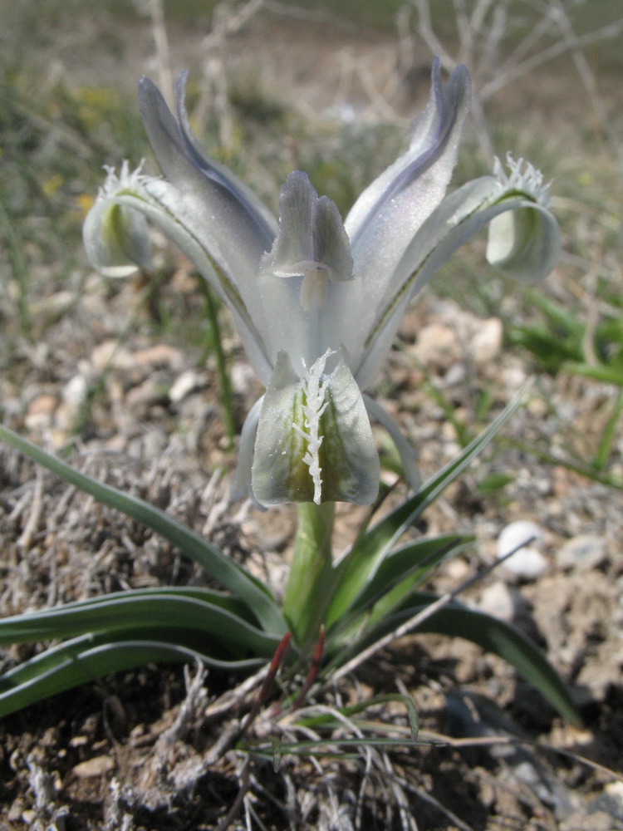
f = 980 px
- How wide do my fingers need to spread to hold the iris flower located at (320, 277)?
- 0.06 metres
